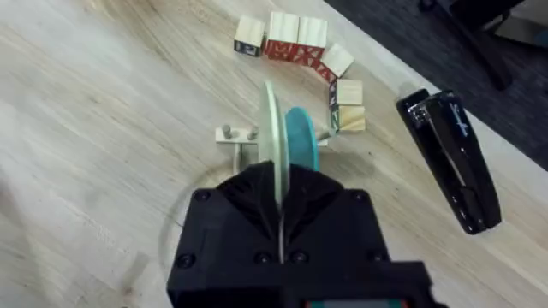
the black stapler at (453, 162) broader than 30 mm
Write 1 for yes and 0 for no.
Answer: 1
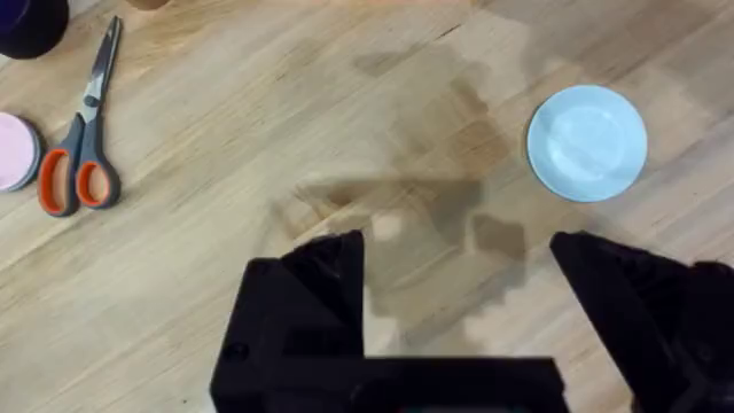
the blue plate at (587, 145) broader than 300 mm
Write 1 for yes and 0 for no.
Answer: 0
